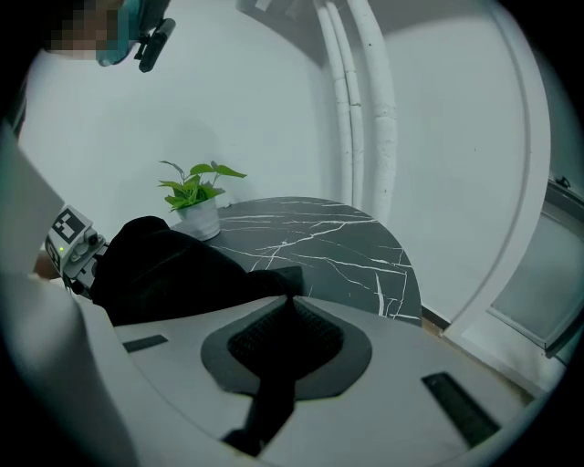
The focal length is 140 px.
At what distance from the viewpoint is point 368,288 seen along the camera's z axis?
15.1 cm

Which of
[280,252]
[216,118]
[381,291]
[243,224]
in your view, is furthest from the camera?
[216,118]

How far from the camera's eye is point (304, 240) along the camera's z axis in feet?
0.891

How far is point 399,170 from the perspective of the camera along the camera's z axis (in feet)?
1.380

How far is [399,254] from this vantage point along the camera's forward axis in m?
0.193

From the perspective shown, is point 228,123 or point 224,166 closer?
point 224,166

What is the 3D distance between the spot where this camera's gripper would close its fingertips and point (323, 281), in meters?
0.084

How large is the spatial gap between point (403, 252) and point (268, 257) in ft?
0.763

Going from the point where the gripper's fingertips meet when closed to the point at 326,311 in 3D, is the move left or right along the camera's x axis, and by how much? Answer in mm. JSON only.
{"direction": "right", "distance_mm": 29}

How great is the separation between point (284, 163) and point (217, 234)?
1.886 feet

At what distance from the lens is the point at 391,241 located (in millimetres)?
225

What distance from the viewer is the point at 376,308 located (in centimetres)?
12.5

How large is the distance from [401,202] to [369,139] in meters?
0.289

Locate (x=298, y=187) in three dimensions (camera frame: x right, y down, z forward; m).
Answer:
(0.043, -0.270, 0.834)

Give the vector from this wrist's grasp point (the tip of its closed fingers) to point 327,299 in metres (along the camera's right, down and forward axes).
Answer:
(0.048, 0.027, 0.042)

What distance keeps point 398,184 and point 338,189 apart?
285 mm

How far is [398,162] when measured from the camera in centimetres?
40.8

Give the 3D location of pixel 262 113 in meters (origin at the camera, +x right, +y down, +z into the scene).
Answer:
(-0.153, -0.608, 0.579)

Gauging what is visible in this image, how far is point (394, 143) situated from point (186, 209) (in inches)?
26.21

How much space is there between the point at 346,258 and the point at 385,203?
0.420 m

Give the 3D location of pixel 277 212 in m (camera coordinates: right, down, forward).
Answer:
(-0.046, -0.062, 0.447)

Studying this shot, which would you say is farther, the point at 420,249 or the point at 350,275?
the point at 420,249

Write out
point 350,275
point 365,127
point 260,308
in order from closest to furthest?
point 260,308 → point 350,275 → point 365,127

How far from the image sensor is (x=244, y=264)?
0.743 ft

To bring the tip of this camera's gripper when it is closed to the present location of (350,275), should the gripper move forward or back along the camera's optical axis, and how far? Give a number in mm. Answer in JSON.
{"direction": "forward", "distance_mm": 70}

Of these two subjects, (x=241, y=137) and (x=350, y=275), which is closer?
(x=350, y=275)

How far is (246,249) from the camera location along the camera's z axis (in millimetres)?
268
